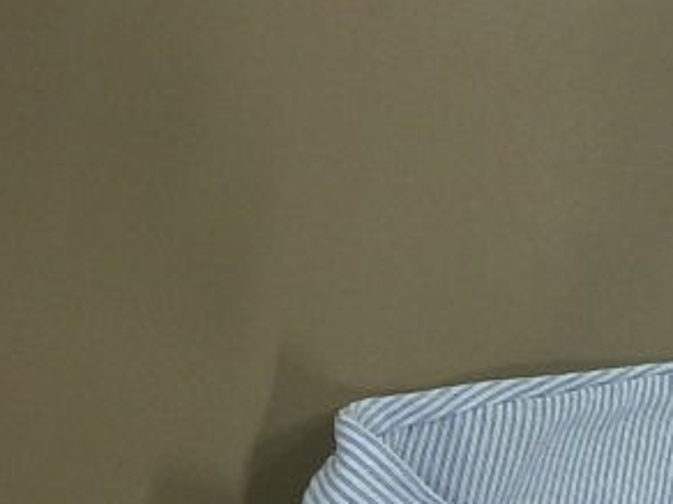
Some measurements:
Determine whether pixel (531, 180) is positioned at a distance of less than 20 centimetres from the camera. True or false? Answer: false
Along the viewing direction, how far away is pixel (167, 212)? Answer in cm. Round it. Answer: 25
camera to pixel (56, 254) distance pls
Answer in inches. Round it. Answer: 9
